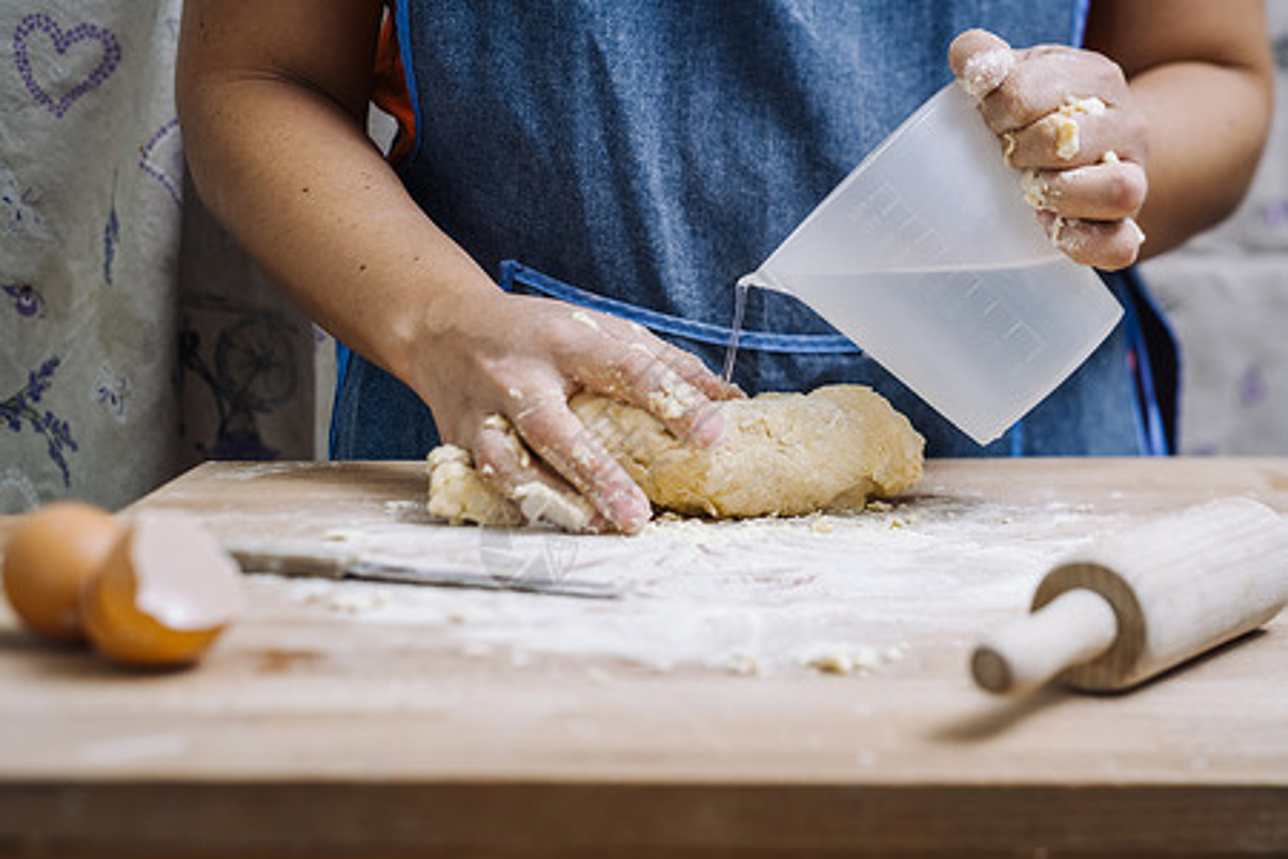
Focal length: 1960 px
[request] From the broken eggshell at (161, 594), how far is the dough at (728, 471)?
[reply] 32.2 cm
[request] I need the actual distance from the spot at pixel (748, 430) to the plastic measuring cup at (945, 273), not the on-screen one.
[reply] 11.8 cm
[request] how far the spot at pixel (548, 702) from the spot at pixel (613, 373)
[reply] 24.6 cm
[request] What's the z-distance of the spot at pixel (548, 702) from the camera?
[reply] 65.8 cm
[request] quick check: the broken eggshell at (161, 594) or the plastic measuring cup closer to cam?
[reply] The broken eggshell
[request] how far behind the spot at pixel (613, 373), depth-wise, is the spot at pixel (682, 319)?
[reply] 14.5 cm
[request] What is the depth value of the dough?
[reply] 90.4 cm
